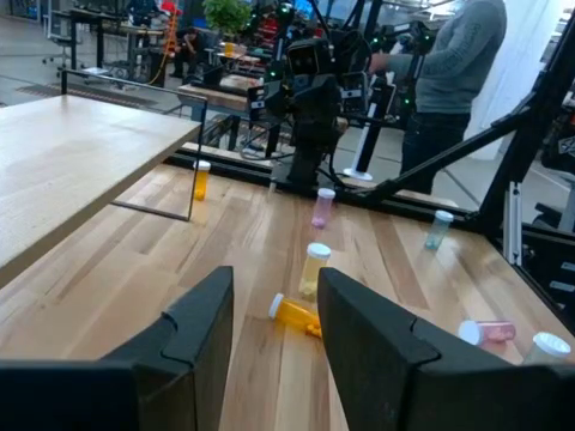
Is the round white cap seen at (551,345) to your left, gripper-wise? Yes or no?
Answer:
No
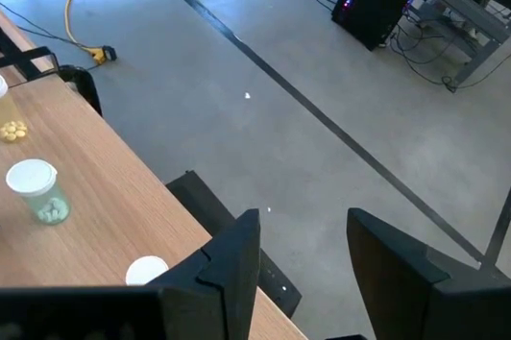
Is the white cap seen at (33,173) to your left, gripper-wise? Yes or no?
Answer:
Yes
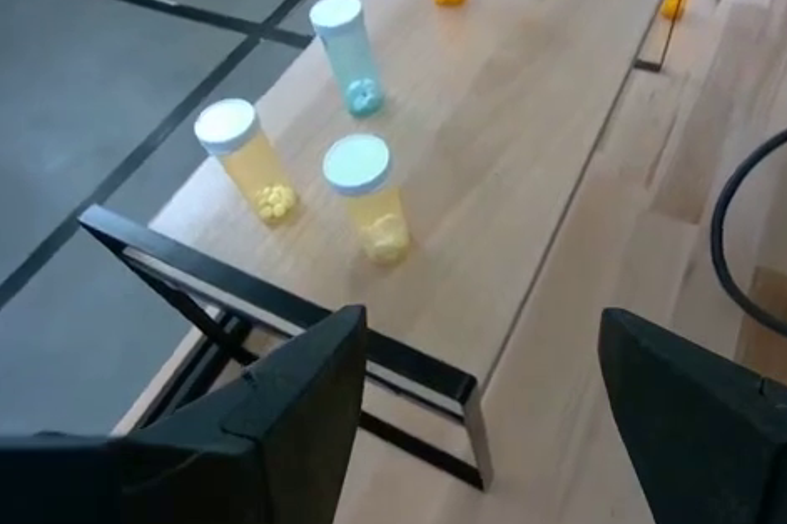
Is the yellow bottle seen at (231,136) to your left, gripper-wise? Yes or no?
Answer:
Yes
